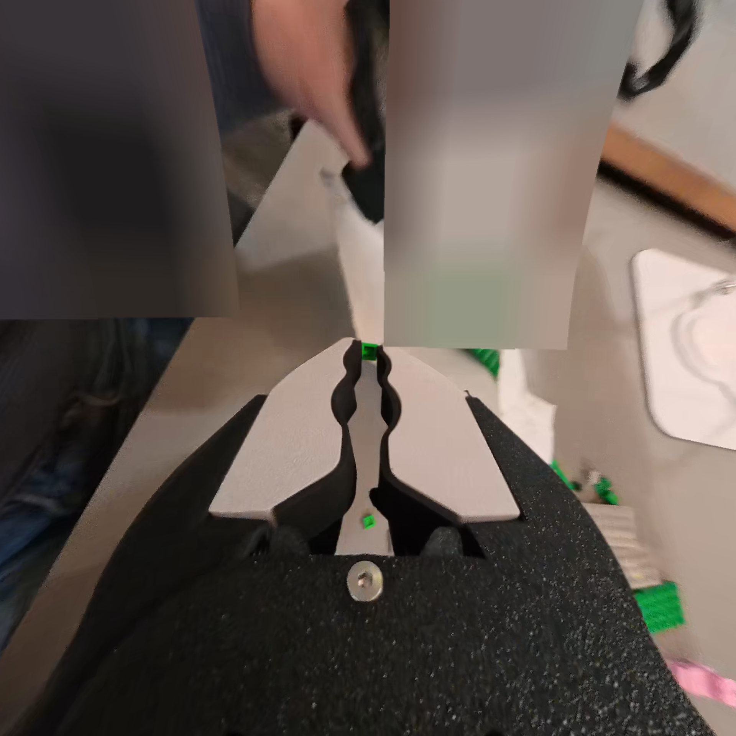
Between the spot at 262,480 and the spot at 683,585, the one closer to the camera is the spot at 262,480.
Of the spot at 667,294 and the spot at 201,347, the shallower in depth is the spot at 201,347.
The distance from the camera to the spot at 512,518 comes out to 6.3cm.
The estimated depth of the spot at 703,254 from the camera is 40.4cm.
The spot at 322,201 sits 29.2cm from the camera.
